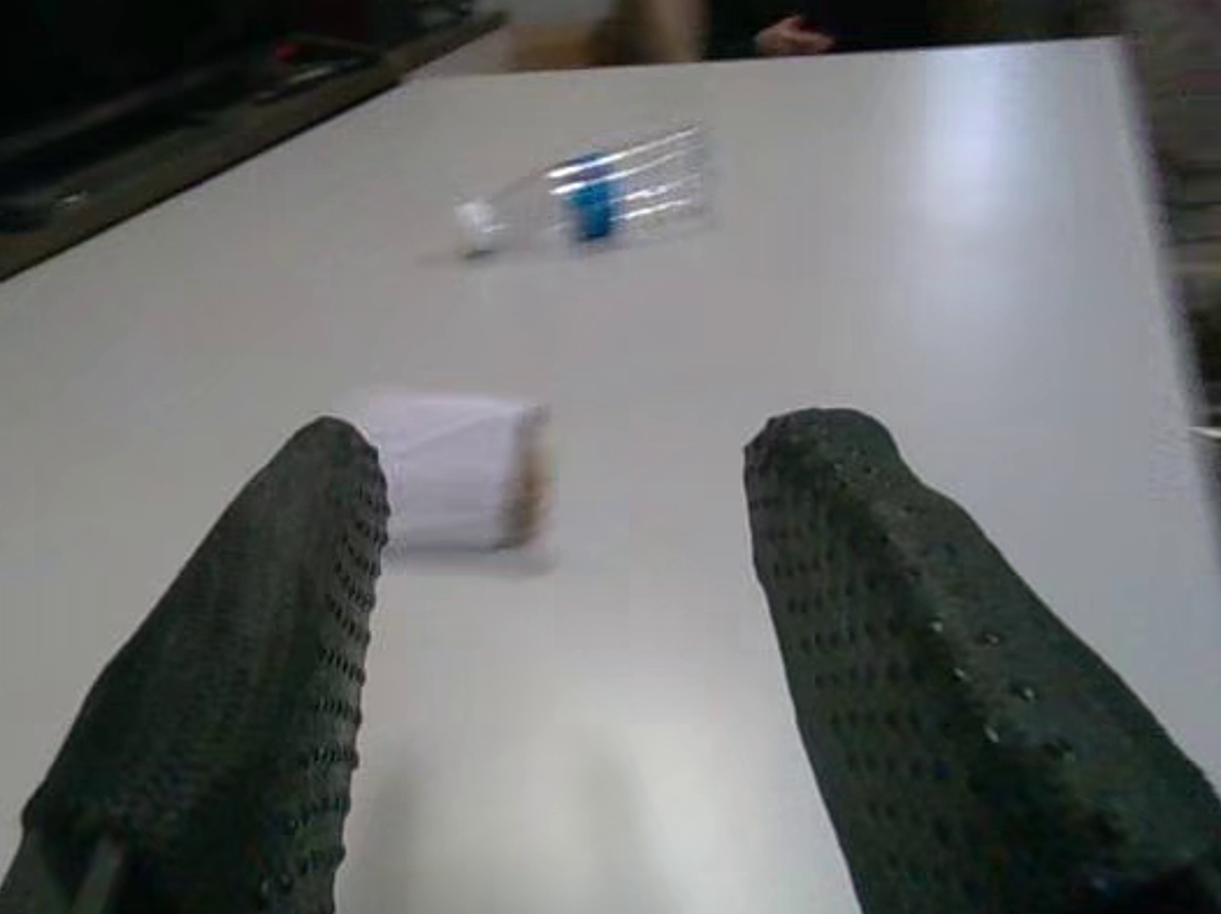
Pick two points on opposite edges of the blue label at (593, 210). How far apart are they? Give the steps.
Real size ≈ 4.7 cm
Edge pixels: (593, 156), (593, 240)
Size in pixels = 240 − 156 = 84 px
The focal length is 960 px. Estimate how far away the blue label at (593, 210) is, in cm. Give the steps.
Depth = focal length × real size ÷ size in pixels = 960 × 4.7 ÷ 84 = 53.7 cm
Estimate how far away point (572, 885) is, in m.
0.22
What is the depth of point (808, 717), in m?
0.09
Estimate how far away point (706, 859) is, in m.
0.22
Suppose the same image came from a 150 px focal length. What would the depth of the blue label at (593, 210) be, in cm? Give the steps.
Depth = focal length × real size ÷ size in pixels = 150 × 4.7 ÷ 84 = 8.4 cm
